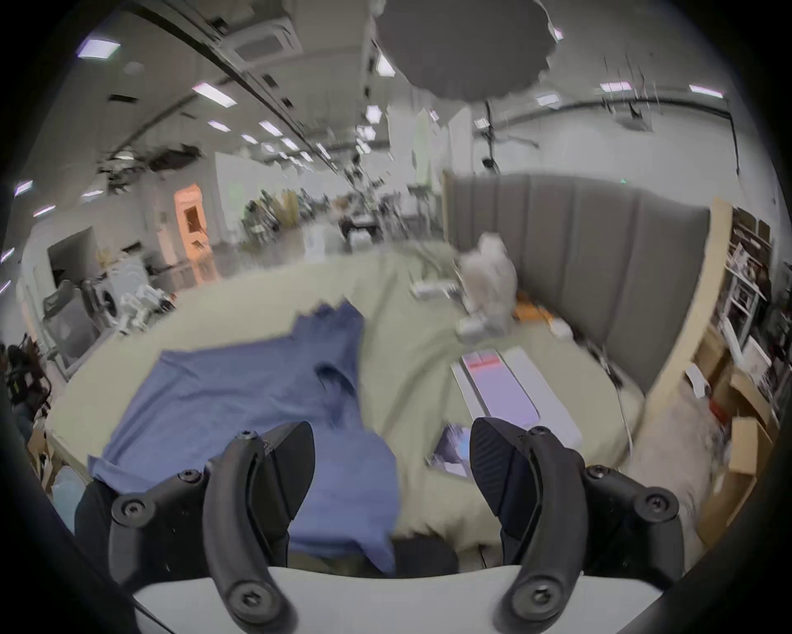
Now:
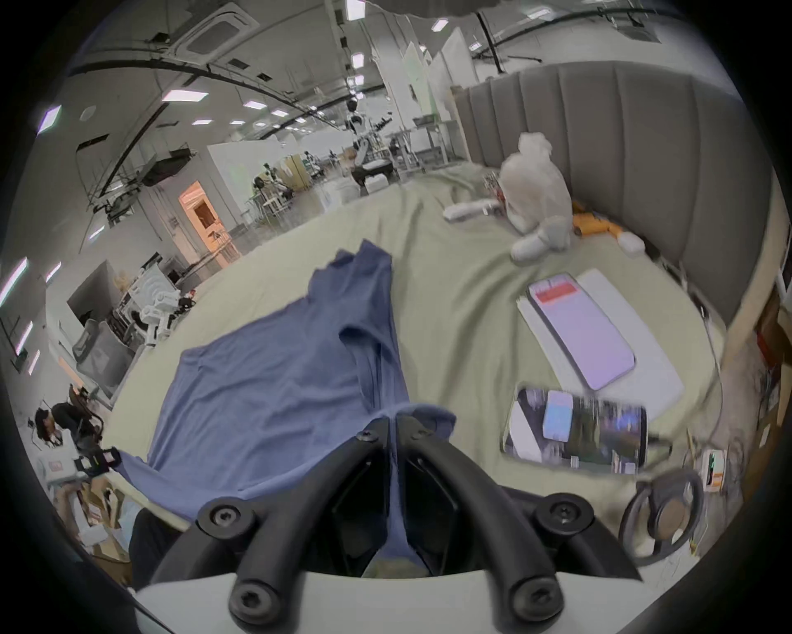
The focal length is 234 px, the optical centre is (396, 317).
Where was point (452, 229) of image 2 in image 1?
[416, 304]
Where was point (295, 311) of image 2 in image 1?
[277, 343]
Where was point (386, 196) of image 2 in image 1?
[367, 259]
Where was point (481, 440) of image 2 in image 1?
[409, 458]
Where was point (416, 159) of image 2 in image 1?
[402, 224]
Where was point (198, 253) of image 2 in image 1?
[177, 256]
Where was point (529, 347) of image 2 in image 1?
[455, 398]
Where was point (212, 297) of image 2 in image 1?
[193, 308]
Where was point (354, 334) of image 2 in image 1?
[326, 371]
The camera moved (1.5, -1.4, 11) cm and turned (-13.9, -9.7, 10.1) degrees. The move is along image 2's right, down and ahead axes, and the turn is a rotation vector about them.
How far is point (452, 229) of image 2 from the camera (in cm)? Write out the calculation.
Same point in image 1: (416, 304)
Lens distortion: small
Without the rotation = (416, 304) rotated by (13.9, 9.7, -10.1) degrees = (451, 237)
Shift in y = 237 - 229 = 8 px, too small to triangulate
Depth ≈ 47.8 cm
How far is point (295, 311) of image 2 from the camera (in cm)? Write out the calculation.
Same point in image 1: (277, 343)
Lens distortion: too large to triangulate
Depth ≈ 44.1 cm
